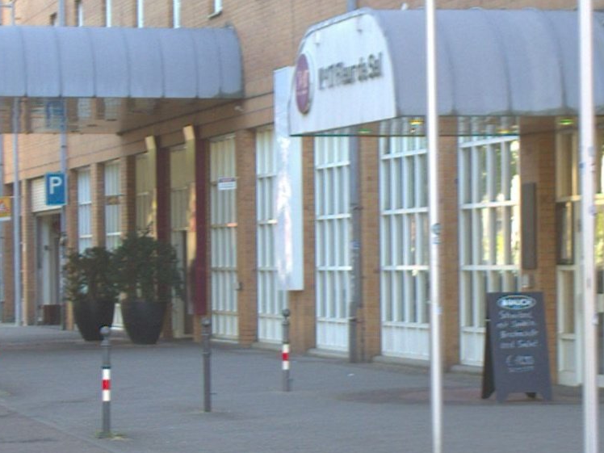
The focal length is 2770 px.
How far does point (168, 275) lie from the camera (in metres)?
51.3

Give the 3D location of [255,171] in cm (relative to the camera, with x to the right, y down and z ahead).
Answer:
(-85, -100, 5038)

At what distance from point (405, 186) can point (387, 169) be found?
0.41 meters

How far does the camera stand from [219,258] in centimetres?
5150

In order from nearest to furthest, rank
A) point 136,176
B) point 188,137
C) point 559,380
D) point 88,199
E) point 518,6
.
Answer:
point 559,380 → point 518,6 → point 188,137 → point 136,176 → point 88,199

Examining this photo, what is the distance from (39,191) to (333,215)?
3533cm

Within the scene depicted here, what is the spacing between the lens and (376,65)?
30.0 m

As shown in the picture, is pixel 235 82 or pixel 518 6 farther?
pixel 235 82

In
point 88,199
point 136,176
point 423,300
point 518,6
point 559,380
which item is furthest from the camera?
point 88,199

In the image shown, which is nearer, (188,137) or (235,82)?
(235,82)

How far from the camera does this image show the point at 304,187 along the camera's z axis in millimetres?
46679

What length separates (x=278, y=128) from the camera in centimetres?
4788

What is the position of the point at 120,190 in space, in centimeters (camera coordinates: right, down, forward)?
(-413, -82, 6299)

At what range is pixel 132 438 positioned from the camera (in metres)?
25.0

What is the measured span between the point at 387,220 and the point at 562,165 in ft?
26.1

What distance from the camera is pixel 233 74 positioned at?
4775 centimetres

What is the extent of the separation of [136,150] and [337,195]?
1804 centimetres

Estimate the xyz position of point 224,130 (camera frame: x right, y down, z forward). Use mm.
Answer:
(-1446, -1780, 51563)

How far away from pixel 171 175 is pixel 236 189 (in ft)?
23.5

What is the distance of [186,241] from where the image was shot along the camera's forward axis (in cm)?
5183

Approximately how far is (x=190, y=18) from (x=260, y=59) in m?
7.33

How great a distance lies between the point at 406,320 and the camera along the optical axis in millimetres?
40055

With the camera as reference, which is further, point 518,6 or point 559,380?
point 518,6
